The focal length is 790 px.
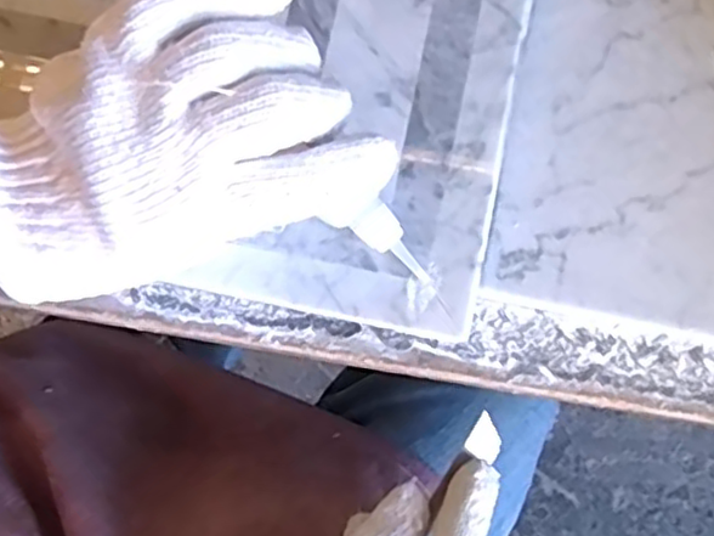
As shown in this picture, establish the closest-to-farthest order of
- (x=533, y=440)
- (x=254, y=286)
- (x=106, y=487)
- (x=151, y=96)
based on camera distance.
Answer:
(x=151, y=96), (x=254, y=286), (x=106, y=487), (x=533, y=440)

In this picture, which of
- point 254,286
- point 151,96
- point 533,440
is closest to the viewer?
point 151,96

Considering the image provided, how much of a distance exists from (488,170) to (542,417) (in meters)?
0.21

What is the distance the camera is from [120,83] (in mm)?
257

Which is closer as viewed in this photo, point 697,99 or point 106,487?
point 697,99

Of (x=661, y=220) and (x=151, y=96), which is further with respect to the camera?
(x=661, y=220)

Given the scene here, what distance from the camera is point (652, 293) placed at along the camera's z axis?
33.2 centimetres

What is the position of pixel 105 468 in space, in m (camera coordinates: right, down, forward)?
(-0.137, 0.109, 0.427)

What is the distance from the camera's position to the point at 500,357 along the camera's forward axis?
0.34 metres

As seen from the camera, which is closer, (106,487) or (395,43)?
(395,43)

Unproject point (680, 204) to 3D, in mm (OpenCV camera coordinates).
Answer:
(140, -27, 340)

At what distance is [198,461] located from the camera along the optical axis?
1.479 feet

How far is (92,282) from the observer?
0.972ft

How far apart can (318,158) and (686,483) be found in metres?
0.99

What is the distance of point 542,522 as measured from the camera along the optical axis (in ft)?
3.48

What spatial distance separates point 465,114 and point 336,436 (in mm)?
209

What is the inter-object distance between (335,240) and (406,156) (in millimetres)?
47

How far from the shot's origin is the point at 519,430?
467 millimetres

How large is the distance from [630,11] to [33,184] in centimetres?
26.4

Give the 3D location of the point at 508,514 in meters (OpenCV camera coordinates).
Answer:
(0.092, 0.149, 0.471)

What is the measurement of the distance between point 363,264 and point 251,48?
0.10 meters

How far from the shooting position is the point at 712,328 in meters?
0.33

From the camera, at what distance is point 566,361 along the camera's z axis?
0.34 m
